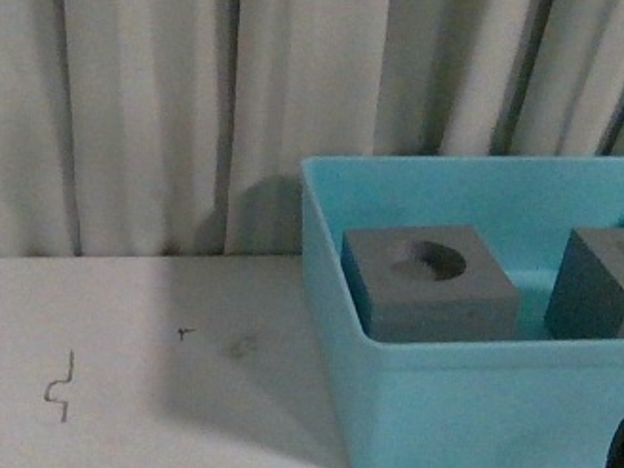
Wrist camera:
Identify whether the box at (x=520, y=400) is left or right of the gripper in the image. Right.
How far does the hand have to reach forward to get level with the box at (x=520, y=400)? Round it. Roughly 24 centimeters.
